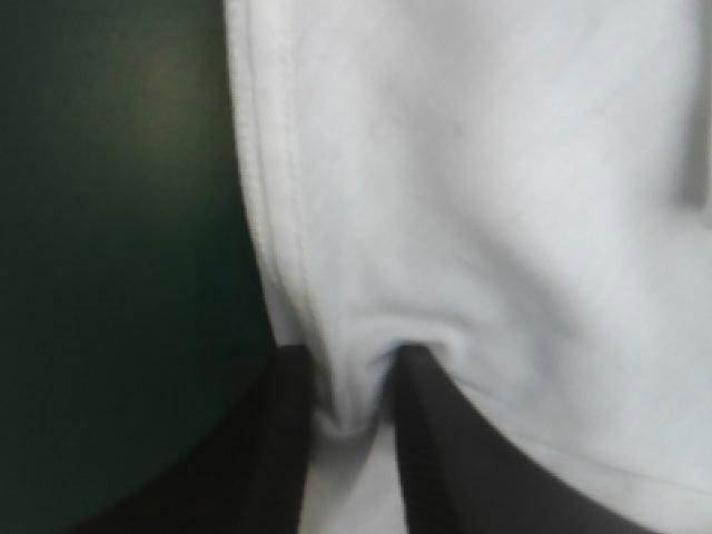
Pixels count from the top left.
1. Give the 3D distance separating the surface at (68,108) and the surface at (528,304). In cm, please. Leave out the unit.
9.5
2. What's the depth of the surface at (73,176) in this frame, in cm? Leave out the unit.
10.8
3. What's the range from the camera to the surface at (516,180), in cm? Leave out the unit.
9.9
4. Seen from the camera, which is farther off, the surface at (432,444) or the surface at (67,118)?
surface at (67,118)
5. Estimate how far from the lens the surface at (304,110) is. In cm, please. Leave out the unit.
9.7
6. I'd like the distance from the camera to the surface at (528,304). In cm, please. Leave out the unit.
10.8
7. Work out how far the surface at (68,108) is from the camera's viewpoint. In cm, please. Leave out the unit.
10.3
